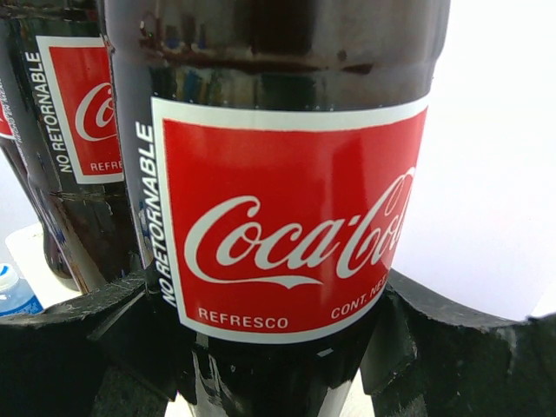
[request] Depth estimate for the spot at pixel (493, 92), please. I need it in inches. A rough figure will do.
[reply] 14 inches
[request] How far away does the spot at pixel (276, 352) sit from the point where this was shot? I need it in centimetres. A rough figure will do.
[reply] 7 centimetres
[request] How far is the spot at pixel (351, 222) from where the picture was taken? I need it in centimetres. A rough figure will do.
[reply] 6 centimetres
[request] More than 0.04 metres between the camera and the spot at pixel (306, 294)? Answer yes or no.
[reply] Yes
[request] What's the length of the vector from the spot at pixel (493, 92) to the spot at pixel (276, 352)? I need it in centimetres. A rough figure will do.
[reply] 40 centimetres
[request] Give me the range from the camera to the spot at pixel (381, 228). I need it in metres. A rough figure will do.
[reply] 0.07 metres
